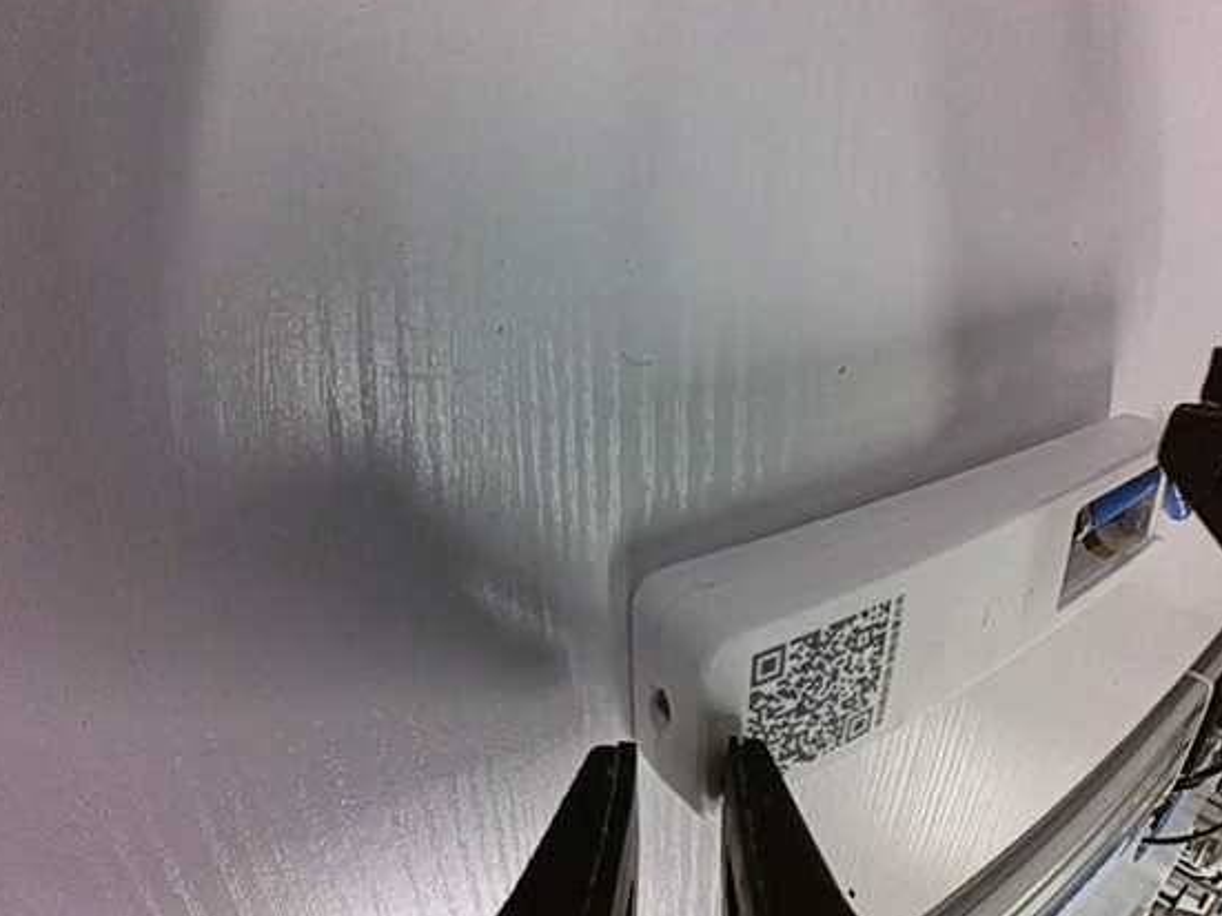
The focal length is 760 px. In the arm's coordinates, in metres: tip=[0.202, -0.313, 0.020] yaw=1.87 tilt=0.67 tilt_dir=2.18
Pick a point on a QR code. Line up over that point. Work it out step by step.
QR code: at (821, 684)
Going straight down, the gripper lands at: (673, 778)
Error right in the picture ≈ 0.020 m
Error up in the picture ≈ 0.011 m
Picture right, in the arm's axes = (cos(yaw), sin(yaw)) = (cos(1.87), sin(1.87)) = (-0.295, 0.956)
Picture up, in the arm's axes = (-sin(yaw), cos(yaw)) = (-0.956, -0.295)
Move = error right × picture right + error up × picture up = 0.020 × (-0.295, 0.956) + 0.011 × (-0.956, -0.295) = (-0.016, 0.016) m
Target = tip + move = (0.202, -0.313) + (-0.016, 0.016) = (0.186, -0.297) m
Length of the move = √((-0.016)² + 0.016²) = 0.023 m
Lined up before moving (within 0.02 m)? 0.023 ≥ 0.02, so no
